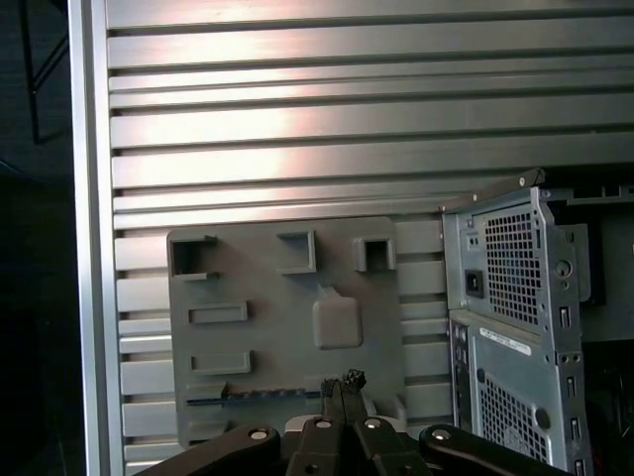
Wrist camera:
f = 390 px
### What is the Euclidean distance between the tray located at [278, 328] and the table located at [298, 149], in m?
0.17 metres.

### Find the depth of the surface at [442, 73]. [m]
0.39 metres.

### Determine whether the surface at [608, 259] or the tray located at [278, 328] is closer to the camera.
The surface at [608, 259].

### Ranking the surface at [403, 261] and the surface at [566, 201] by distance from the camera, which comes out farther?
The surface at [403, 261].

